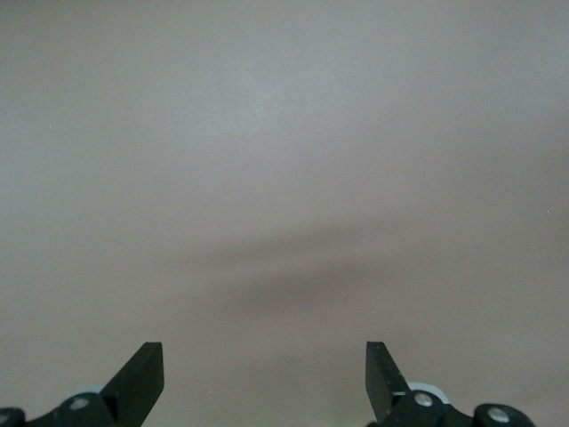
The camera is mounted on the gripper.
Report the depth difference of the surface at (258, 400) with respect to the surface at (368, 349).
19.5 in

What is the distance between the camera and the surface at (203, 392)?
25.2 in

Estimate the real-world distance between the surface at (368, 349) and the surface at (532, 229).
23.2 in

